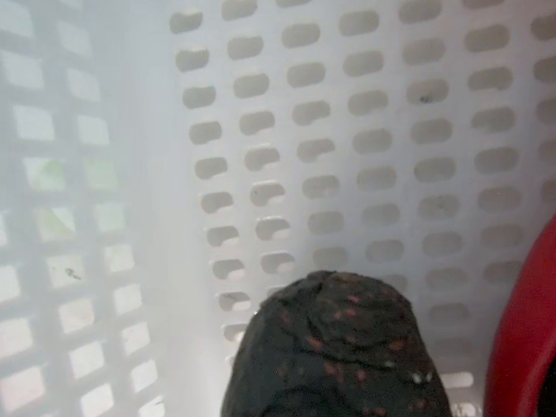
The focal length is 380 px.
What's the camera depth reading for pixel (162,95), in cm?
Somewhere near 12.5 centimetres.

How far away from the viewer does pixel (25,24) sit, in cm?
10.0 centimetres or so.

What is the distance between the camera and pixel (22,83), in cm?
About 9.8 centimetres from the camera.

What depth does the camera see pixel (351,71) at, in cm?
10.8 centimetres, roughly.

Depth of pixel (80,311) from the viewer, in cm?
Somewhere near 10.1 centimetres.

Looking at this photo, what's the depth of pixel (296,233), in cm?
I'd say 11.5 centimetres.

